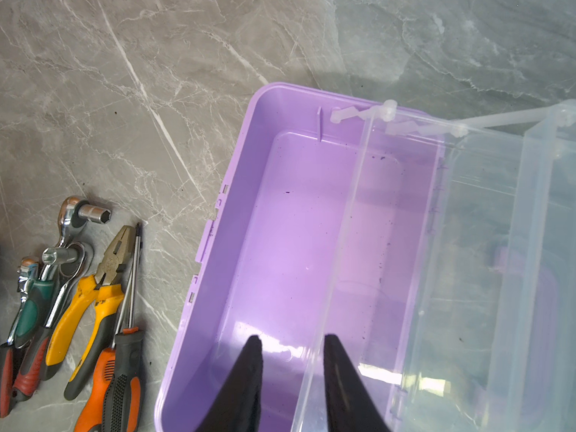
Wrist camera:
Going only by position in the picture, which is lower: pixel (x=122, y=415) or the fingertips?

pixel (x=122, y=415)

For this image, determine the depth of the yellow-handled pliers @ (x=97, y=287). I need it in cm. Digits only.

26.4

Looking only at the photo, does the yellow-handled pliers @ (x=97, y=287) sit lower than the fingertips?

no

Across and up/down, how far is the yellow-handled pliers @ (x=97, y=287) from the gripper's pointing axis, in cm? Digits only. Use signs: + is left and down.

(+19.9, +10.5)

